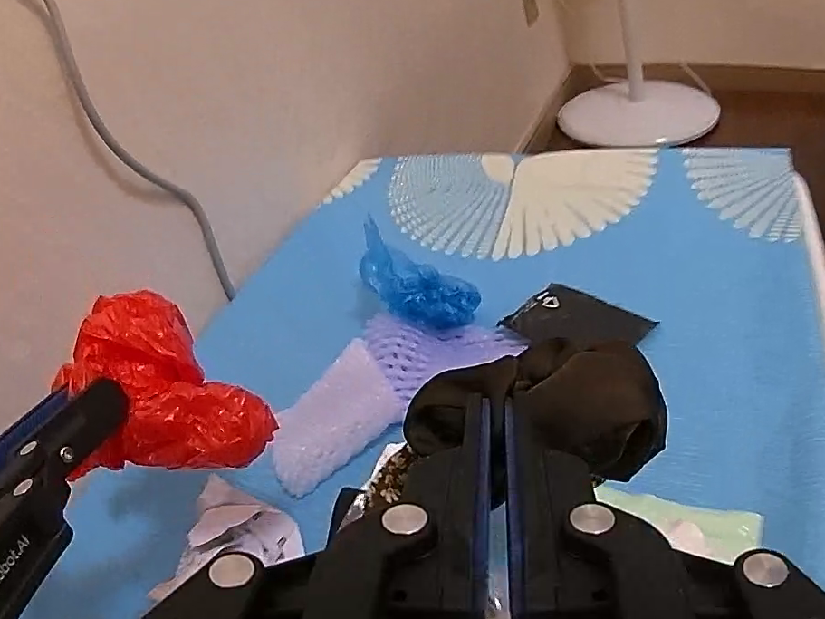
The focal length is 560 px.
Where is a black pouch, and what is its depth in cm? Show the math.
Pixel: (582, 322)
Opposite edges: (513, 313), (646, 317)
Size in pixels = √((646 - 513)² + (317 - 313)²) = 133 px
Real size ≈ 8.7 cm
Distance = focal length × real size / size in pixels = 560 × 8.7 / 133 = 36.6 cm
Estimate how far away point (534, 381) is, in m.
0.135
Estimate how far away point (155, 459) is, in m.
0.173
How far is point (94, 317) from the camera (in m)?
0.169
